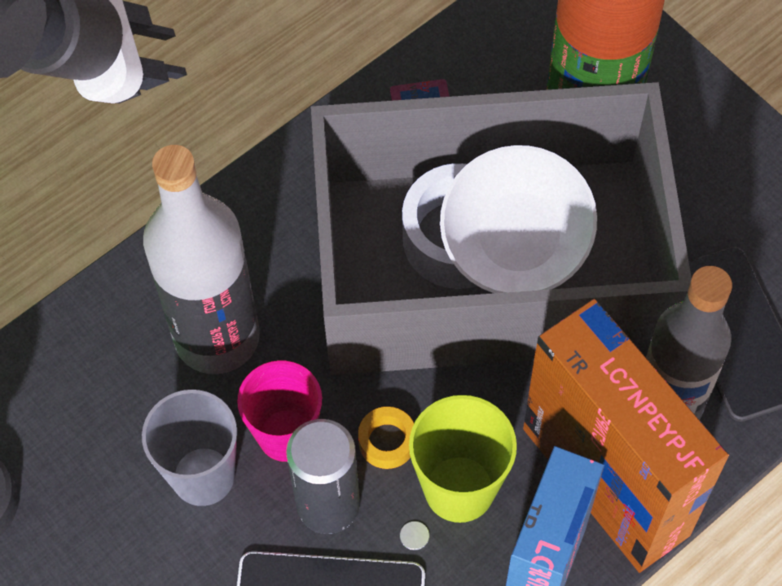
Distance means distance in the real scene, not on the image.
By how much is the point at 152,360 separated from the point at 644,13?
20.27 inches

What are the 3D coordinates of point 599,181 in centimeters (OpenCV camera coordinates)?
(19.1, -10.2, 155.6)

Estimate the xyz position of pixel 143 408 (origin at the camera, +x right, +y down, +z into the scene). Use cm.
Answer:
(-21.3, 10.0, 146.7)

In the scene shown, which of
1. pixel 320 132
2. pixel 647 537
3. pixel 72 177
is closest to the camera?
pixel 647 537

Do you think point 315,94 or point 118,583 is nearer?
point 118,583

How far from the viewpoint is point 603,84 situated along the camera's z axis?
57.78 inches

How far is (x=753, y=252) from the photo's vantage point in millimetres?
1526

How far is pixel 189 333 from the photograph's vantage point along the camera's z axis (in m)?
1.408

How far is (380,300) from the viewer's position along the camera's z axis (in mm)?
1506

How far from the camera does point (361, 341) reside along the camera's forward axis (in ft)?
4.657

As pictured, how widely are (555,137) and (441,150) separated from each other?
0.103 m

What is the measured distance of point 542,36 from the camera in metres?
1.630

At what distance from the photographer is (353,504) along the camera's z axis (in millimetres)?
1384

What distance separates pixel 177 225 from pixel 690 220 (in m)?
0.506

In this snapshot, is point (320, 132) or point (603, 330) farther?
point (320, 132)

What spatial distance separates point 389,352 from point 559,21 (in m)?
0.315

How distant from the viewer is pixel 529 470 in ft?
4.721
